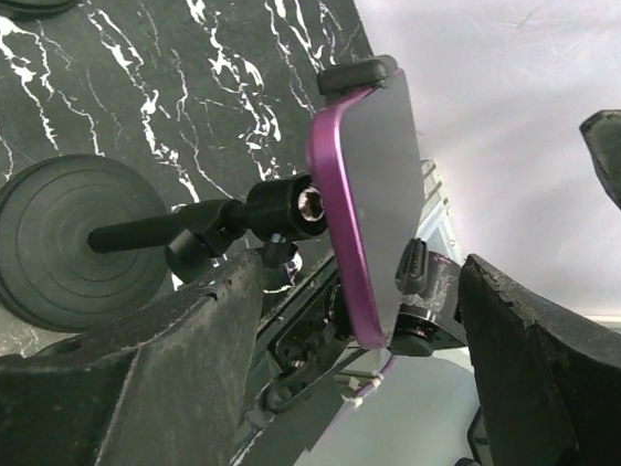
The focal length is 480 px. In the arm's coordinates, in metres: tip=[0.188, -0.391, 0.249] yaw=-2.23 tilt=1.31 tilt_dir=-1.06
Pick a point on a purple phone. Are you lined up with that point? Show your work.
Purple phone: pixel (364, 159)
Where the gripper would land, going straight down: (174, 275)
Offset right in the image: about -0.013 m (measured parallel to the ground, though from here the point appears right of the landing spot)
Offset up in the image: about 0.028 m
Image right, in the arm's axes = (cos(yaw), sin(yaw)) = (cos(-2.23), sin(-2.23)) = (-0.612, -0.790)
Image up, in the arm's axes = (-sin(yaw), cos(yaw)) = (0.790, -0.612)
Move = offset right * image right + offset up * image up = -0.013 * (-0.612, -0.790) + 0.028 * (0.790, -0.612) = (0.030, -0.007) m
Target = tip + move = (0.188, -0.391) + (0.030, -0.007) = (0.218, -0.398) m
Length of the move = sqrt(0.030^2 + (-0.007)^2) = 0.031 m
Lined up (within 0.02 m)? 0.031 >= 0.02, so no
